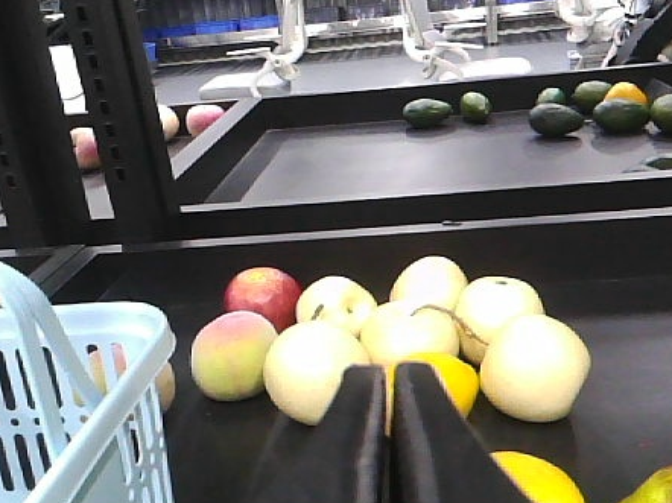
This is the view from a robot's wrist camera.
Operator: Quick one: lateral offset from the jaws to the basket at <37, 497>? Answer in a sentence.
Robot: The TCP must translate sideways to align with the basket at <37, 497>, by 144 mm left.
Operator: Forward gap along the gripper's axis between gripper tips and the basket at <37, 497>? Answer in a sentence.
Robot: The along-axis distance from the fingertips to the basket at <37, 497> works out to 159 mm.
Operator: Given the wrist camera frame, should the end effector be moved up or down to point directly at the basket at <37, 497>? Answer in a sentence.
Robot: Going by the hand-eye camera, the hand must shift toward the basket at <37, 497> down.
